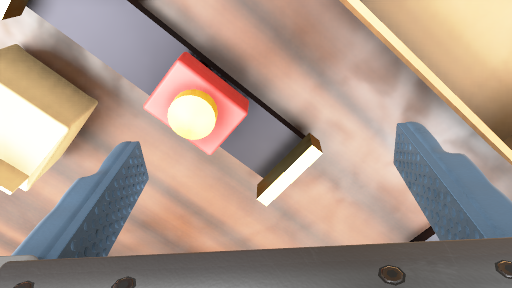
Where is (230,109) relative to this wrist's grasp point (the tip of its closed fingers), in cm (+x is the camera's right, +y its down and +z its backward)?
(-1.8, -2.1, -2.7)

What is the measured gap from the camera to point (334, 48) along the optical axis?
20.5cm

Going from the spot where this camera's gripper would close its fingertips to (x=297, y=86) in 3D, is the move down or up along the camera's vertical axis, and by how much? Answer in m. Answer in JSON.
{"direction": "up", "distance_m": 0.037}

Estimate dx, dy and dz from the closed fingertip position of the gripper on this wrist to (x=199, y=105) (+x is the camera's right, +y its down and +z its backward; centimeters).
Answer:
(-3.2, -2.2, -1.5)

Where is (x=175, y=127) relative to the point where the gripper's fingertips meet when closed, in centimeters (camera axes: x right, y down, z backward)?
(-4.5, -1.2, -2.1)

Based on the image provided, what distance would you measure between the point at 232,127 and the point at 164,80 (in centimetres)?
4.2

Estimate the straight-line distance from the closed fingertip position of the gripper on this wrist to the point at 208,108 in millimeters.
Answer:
39

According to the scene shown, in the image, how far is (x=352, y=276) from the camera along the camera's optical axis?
6.8 cm

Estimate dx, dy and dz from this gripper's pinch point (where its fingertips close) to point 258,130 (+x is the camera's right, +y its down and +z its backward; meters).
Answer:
(-0.003, -0.011, -0.054)

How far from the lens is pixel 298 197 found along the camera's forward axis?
25.1cm

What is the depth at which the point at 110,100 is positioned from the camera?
0.732 ft

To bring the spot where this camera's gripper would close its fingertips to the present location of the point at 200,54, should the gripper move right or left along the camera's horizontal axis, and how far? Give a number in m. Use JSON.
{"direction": "left", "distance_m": 0.036}

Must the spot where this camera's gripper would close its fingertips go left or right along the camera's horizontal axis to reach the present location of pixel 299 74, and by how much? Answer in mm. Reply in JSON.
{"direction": "right", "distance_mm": 20}

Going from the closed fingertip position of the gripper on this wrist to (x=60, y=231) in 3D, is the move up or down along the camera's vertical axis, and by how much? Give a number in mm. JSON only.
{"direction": "down", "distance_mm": 22}

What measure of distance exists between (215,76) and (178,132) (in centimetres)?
3.7

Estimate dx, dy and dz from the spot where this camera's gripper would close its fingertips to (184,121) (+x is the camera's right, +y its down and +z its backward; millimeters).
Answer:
(-40, -14, -17)

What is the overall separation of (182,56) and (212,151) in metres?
0.05

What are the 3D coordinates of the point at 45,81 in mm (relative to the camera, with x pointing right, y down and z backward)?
(-115, -34, -201)

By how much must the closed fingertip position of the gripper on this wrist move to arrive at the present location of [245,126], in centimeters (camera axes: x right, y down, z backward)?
(-1.1, -1.4, -5.3)

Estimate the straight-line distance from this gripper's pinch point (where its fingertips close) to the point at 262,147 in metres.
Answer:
0.06
